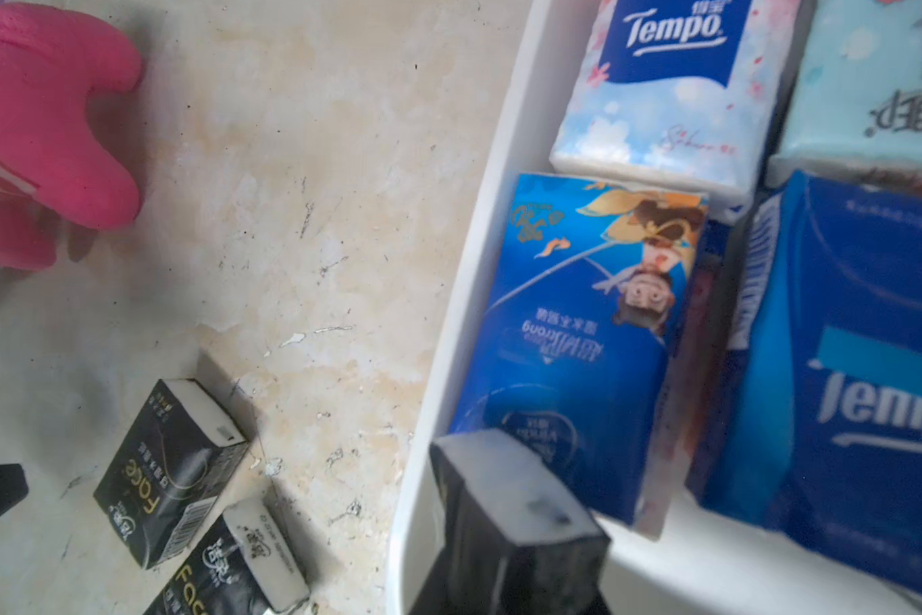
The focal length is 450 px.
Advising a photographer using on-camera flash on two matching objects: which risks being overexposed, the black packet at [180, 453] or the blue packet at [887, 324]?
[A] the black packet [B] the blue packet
B
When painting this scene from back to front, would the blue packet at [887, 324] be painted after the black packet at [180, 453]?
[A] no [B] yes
B
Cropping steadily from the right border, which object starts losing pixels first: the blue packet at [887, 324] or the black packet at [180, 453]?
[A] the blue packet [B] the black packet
A
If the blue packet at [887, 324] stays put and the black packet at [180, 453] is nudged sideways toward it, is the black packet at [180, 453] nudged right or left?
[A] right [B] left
A
